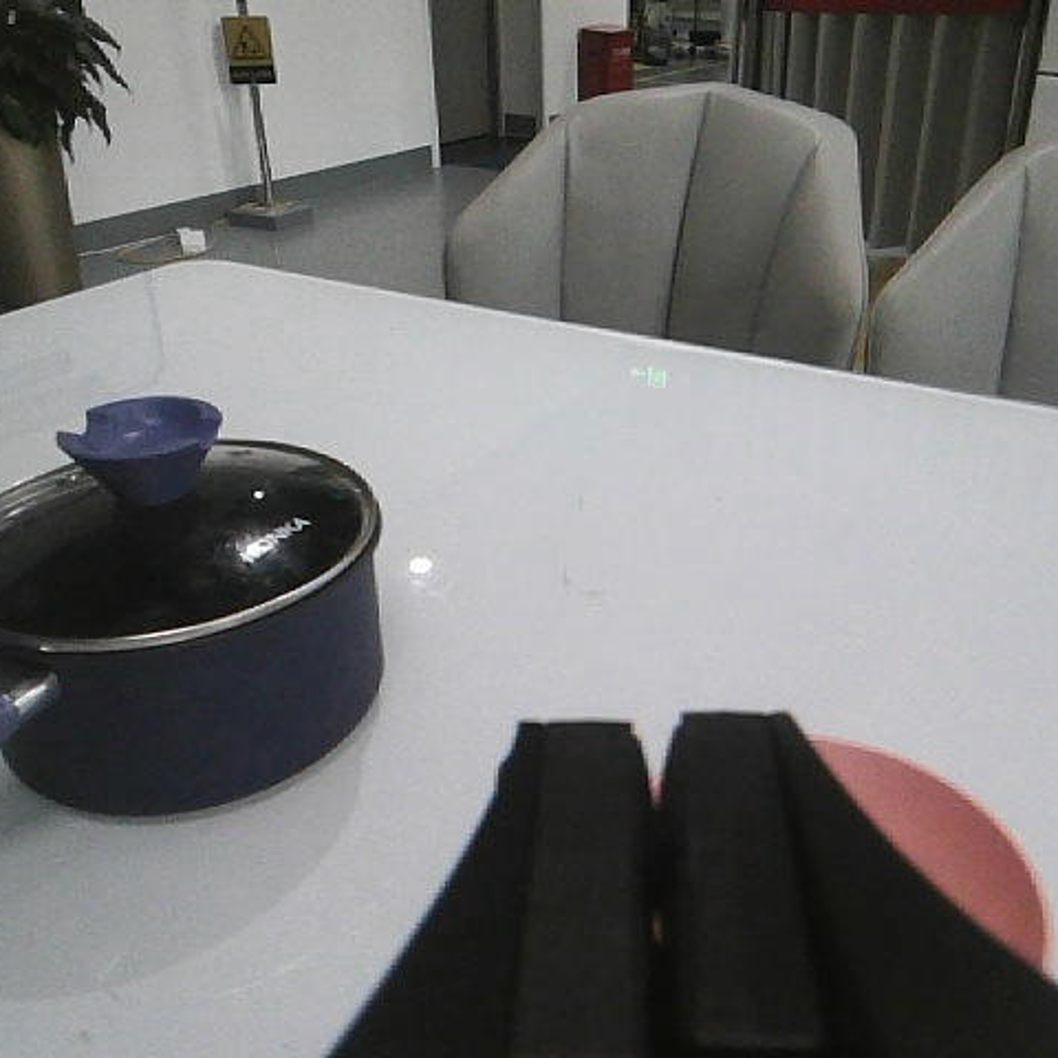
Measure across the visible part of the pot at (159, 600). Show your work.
Real span: about 16.8 cm
Edge pixels: (157, 397), (157, 812)
Span in the image = 812 - 397 = 415 px
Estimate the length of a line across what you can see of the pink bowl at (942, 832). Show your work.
Real span: about 8.7 cm
Edge pixels: (855, 743), (1049, 936)
Span in the image = sqrt((1049 - 855)^2 + (936 - 743)^2) = 274 px
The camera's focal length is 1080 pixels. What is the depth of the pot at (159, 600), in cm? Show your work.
Depth = focal length * real span / span in the image = 1080 * 16.8 / 415 = 43.7 cm
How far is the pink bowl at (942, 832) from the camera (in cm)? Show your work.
Depth = focal length * real span / span in the image = 1080 * 8.7 / 274 = 34.3 cm
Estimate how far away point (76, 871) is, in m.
0.406
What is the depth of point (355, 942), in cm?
38.0
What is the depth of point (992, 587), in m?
0.599
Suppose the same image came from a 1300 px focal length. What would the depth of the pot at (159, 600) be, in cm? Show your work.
Depth = focal length * real span / span in the image = 1300 * 16.8 / 415 = 52.6 cm
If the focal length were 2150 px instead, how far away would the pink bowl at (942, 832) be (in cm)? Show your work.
Depth = focal length * real span / span in the image = 2150 * 8.7 / 274 = 68.3 cm
